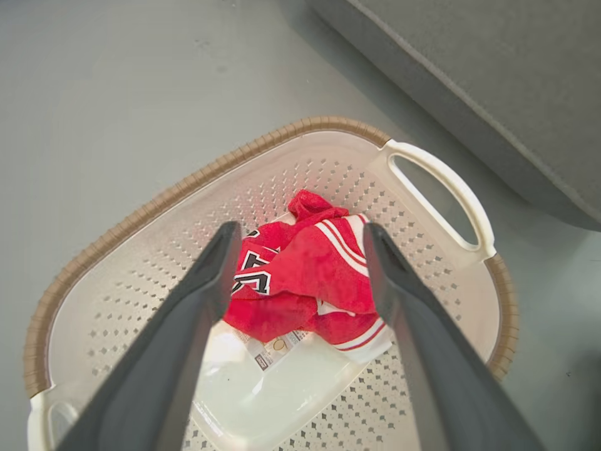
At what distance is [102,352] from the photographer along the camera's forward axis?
0.710 feet

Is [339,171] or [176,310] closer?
[176,310]

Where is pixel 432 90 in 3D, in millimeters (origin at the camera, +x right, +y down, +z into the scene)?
(150, -153, 341)

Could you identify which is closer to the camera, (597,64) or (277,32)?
(597,64)

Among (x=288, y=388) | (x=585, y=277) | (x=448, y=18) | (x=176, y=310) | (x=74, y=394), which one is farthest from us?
(x=585, y=277)

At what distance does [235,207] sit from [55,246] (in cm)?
24.8

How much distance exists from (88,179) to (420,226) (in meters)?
0.39

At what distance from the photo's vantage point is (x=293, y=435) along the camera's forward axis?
0.31 m

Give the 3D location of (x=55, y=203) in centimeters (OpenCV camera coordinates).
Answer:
(-30.0, -2.6, 35.9)

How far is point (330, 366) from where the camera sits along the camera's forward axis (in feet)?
1.11

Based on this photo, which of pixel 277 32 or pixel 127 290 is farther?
pixel 277 32

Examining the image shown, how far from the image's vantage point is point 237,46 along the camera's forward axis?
0.46 meters

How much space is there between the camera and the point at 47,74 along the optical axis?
0.40 m

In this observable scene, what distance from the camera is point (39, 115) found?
386mm

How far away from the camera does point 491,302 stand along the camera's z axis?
240mm

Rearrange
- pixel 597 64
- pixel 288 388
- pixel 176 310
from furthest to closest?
pixel 288 388, pixel 597 64, pixel 176 310

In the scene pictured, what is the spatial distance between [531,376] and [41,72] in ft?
2.53

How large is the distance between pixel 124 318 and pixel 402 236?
25.5 centimetres

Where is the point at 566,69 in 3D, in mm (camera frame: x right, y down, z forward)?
(214, -125, 236)

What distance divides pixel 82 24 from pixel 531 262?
0.74 metres

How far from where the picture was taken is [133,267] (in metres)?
0.22

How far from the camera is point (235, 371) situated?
324 millimetres

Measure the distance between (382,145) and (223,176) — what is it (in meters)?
0.13
